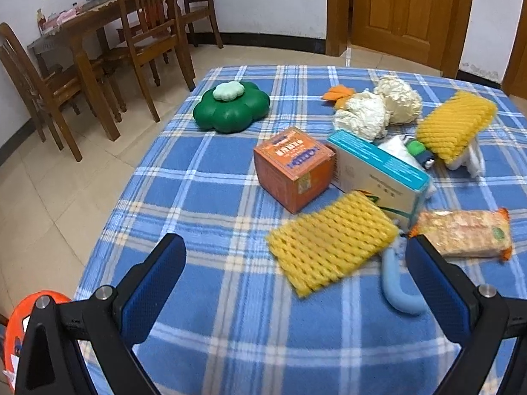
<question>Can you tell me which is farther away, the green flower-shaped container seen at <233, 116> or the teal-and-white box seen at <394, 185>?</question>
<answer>green flower-shaped container</answer>
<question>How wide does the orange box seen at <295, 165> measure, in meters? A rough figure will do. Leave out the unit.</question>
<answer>0.06</answer>
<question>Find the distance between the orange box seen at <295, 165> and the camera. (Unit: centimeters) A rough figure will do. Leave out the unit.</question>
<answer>19</answer>
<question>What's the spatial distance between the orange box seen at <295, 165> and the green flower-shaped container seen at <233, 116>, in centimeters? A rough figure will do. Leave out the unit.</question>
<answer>13</answer>
